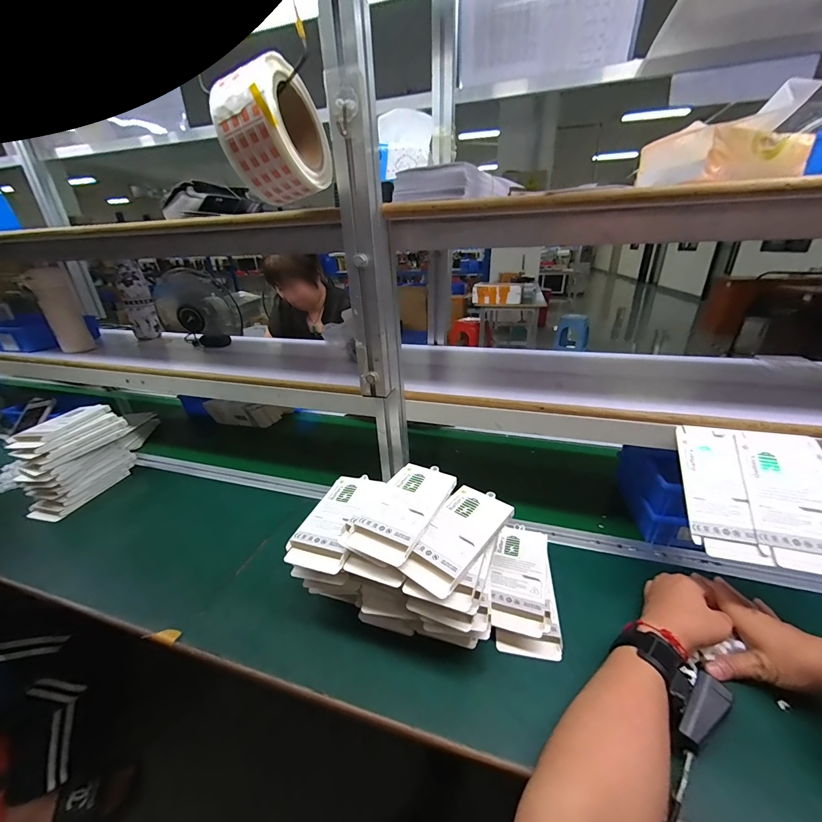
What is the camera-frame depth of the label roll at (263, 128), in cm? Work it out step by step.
Edges: (240, 66), (307, 198)
Physical span parallel to the image plane ≈ 16.4 cm
Span in pixels = √((307 − 240)² + (198 − 66)²) = 148 px
Focal length ≈ 350 px
Depth = focal length × physical span ÷ span in pixels = 350 × 16.4 ÷ 148 = 38.8 cm
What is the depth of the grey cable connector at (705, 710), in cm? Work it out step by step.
Edges: (717, 680), (691, 749)
Physical span parallel to the image plane ≈ 7.2 cm
Span in pixels = √((717 − 691)² + (749 − 680)²) = 74 px
Depth = focal length × physical span ÷ span in pixels = 350 × 7.2 ÷ 74 = 34.1 cm
